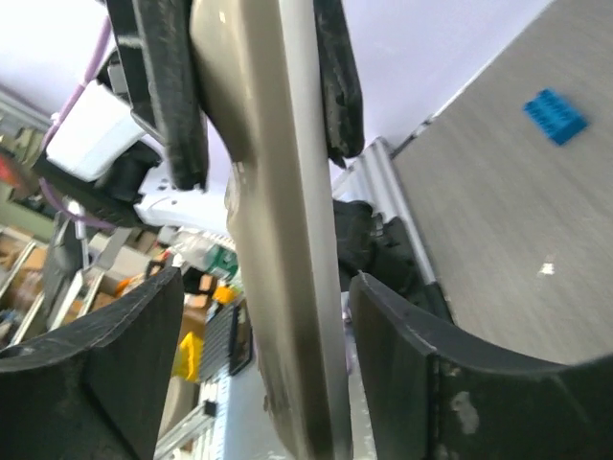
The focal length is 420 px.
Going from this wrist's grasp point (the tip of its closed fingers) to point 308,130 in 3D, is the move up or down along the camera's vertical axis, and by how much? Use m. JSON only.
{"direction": "up", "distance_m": 0.036}

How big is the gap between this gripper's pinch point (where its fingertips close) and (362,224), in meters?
0.315

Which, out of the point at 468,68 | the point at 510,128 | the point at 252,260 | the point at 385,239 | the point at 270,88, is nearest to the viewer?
the point at 270,88

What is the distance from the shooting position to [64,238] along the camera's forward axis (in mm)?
619

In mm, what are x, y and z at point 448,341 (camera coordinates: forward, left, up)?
(85, -28, -22)

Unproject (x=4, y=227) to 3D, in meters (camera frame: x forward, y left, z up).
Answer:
(2.757, 2.141, 0.018)

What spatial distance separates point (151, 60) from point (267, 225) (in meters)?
0.038

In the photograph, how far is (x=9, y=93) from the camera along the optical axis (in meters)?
0.588

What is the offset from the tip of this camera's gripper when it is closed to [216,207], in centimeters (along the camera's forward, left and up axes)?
(29.8, 8.3, 4.2)

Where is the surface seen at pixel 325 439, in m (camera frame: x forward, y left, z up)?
(0.112, -0.005, -0.057)

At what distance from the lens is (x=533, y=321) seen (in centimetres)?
37.1

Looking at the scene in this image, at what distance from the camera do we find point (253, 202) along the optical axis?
3.36 inches

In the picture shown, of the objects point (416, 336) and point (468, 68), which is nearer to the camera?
point (416, 336)

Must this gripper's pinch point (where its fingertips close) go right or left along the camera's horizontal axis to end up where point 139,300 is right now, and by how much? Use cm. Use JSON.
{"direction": "left", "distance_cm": 2.9}

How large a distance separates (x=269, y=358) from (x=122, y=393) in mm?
39

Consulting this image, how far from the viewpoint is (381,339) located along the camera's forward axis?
108 millimetres

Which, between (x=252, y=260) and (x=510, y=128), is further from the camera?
(x=510, y=128)

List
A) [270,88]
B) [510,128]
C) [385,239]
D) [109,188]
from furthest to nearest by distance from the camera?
[385,239]
[510,128]
[109,188]
[270,88]

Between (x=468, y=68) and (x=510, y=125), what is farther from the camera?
(x=468, y=68)

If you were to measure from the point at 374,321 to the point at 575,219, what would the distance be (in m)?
0.346

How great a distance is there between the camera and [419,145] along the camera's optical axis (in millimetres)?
634

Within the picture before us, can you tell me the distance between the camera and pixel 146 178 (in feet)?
1.487

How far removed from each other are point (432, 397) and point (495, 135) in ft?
1.644

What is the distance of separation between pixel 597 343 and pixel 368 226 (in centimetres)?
22.1

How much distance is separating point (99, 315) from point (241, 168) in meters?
0.050

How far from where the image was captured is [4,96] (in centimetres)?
57.8

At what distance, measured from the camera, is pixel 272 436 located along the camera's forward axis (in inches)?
23.32
